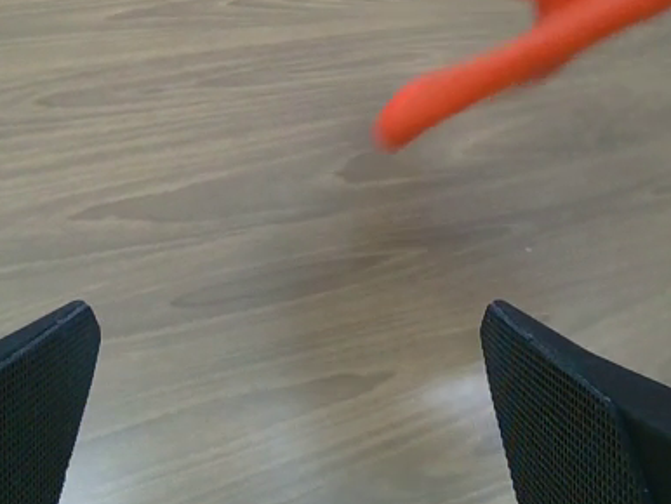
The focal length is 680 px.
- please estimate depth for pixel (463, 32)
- Approximately 60.1 cm.
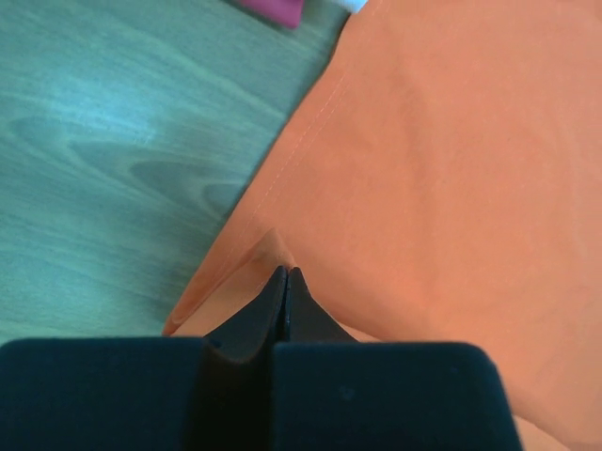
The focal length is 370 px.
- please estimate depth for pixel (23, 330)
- Approximately 17.7 cm.
